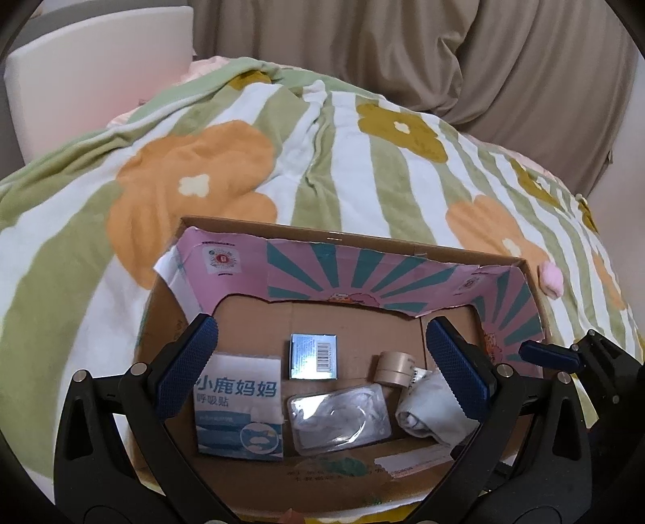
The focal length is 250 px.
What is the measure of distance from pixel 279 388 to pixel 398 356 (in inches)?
4.08

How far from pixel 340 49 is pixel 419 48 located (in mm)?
282

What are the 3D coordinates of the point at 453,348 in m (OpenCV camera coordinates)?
(0.051, 0.039, 0.081)

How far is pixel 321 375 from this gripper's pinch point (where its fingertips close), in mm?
76

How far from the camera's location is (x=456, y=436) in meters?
0.127

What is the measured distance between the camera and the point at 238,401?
0.141 m

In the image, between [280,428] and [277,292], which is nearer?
[280,428]

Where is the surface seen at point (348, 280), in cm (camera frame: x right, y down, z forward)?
(2.1, 2.8, 20.3)

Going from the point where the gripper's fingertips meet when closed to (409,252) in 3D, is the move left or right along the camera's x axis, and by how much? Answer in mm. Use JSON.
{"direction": "right", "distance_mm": 65}

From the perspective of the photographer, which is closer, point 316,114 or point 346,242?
point 346,242

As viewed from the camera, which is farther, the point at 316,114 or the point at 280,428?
the point at 316,114

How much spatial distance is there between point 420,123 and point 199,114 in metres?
0.586

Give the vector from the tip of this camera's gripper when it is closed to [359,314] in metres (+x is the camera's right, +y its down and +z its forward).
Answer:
(0.037, 0.033, 0.109)

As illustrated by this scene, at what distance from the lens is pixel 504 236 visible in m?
0.374

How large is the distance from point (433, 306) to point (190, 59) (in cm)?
95.4

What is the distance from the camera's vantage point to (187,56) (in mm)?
542

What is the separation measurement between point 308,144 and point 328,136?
5.3cm

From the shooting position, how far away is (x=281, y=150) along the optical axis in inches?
14.64

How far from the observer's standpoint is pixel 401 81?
0.675 m

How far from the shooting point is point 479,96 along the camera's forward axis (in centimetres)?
64.2

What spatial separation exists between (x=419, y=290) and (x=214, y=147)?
32.5cm

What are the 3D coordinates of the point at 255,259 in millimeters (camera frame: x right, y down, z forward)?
(-50, 10, 181)

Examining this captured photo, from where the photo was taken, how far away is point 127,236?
0.187m

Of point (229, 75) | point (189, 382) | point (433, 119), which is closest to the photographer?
point (189, 382)

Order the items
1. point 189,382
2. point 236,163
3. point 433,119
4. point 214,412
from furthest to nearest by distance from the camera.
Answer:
point 433,119 > point 236,163 > point 214,412 > point 189,382

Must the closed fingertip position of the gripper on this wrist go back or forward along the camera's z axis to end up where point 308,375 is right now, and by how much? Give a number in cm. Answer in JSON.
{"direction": "forward", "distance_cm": 3.9}

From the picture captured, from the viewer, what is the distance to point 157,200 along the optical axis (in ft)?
0.753
